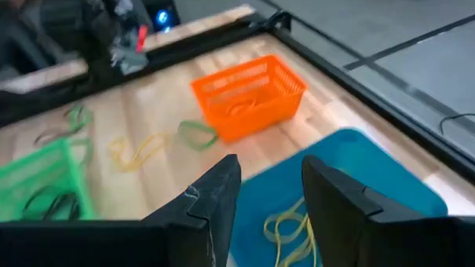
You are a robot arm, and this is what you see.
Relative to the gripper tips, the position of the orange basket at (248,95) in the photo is higher.
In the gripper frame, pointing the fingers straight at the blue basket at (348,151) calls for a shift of 0.105 m to the right and 0.083 m down.
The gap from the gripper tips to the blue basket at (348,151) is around 0.221 m.
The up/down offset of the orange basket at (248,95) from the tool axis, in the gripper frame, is 0.056 m down.
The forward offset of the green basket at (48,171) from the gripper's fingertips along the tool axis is 0.211 m.
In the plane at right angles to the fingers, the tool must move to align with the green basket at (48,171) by 0.294 m to the left and 0.132 m down.
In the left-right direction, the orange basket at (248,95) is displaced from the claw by 0.014 m to the left.
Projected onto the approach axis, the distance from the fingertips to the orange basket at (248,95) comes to 0.341 m.
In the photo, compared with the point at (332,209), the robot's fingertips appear higher.
